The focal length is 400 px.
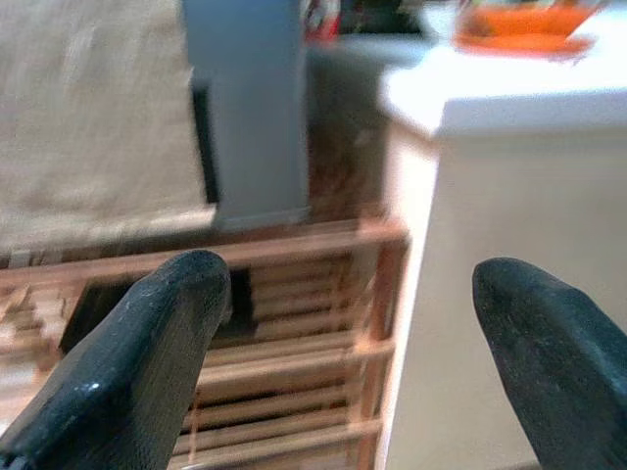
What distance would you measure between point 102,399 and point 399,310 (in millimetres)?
516

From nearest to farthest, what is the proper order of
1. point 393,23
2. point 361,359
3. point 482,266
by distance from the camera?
point 482,266
point 361,359
point 393,23

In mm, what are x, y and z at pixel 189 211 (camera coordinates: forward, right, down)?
(425, -137, -28)

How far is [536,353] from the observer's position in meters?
0.074

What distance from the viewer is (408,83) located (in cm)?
42.0

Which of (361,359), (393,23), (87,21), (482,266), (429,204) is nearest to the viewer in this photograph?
(482,266)

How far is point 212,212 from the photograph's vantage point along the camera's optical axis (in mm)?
434

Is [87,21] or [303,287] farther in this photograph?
[303,287]

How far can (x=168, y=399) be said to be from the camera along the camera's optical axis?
0.231ft

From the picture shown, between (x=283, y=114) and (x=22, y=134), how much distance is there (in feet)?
0.773

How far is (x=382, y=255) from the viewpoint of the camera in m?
0.519

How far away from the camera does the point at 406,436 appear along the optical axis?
73.7 cm

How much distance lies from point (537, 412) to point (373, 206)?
1.591 ft

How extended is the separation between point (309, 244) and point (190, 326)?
39.8 centimetres

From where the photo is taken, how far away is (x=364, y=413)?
2.402 ft

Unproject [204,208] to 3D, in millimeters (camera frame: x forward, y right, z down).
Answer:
(428, -122, -32)

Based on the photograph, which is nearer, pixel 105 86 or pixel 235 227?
pixel 105 86

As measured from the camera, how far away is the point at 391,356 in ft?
1.991

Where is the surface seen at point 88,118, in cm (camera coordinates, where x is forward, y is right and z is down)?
(35.5, -20.6, -10.7)

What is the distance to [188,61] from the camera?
349 millimetres

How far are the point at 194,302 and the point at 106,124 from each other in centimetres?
34.8

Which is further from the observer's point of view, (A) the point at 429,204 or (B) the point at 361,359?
(B) the point at 361,359
